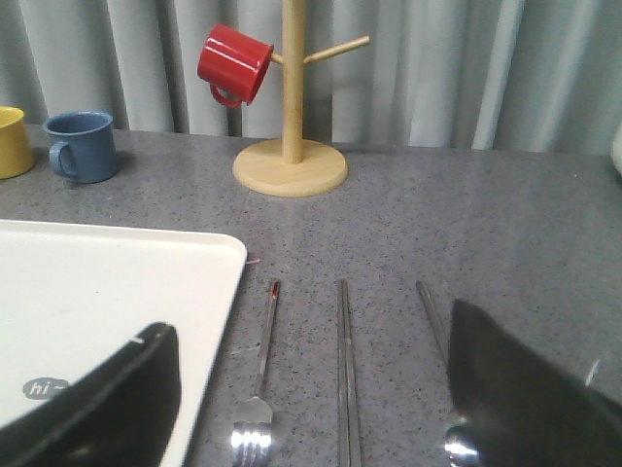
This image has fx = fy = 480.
> If the camera had to dodge the tray at (83, 287), which way should it dodge, left or right?
A) right B) left
A) right
> If the image is split into two equal columns numbered 0 and 1 from the left, which holds the tray at (83, 287), column 0 or column 1?
A) column 0 B) column 1
A) column 0
> From the camera's point of view, which way should the gripper move to reach the fork at (251, 438), right or left?
A) right B) left
B) left
